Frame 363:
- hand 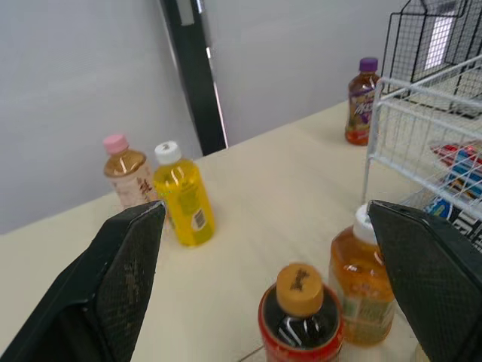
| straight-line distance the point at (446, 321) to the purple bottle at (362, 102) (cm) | 51.8 |
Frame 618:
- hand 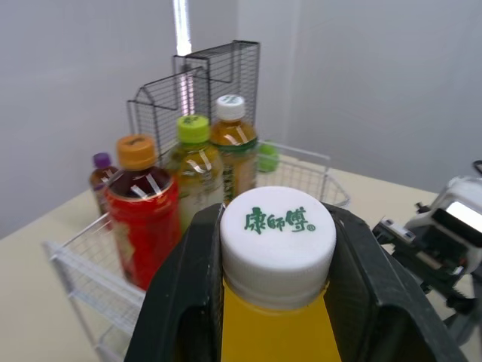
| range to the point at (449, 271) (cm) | 21.4 |
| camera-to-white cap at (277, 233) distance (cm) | 7.6 |
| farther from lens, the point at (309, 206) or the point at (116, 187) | point at (116, 187) |
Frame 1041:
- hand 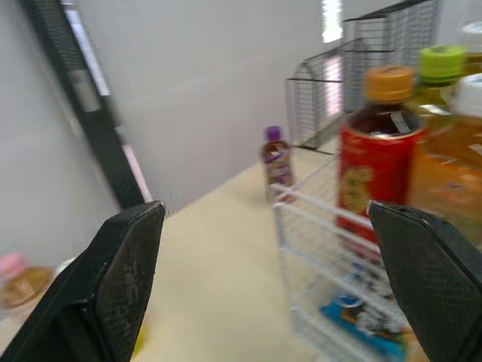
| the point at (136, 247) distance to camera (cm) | 7.4 |
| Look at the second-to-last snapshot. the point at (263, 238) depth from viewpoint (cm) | 7.5 |
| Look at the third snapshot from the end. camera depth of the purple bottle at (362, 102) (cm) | 52.6 |
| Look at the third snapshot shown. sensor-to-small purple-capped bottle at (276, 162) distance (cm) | 55.0 |
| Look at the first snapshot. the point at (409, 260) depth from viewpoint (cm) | 7.9 |
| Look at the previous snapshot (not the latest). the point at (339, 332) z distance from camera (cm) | 7.4 |
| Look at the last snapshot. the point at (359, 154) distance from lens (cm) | 23.3 |
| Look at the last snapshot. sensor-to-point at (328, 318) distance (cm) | 35.3 |
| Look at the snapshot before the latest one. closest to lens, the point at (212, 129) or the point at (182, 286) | point at (182, 286) |
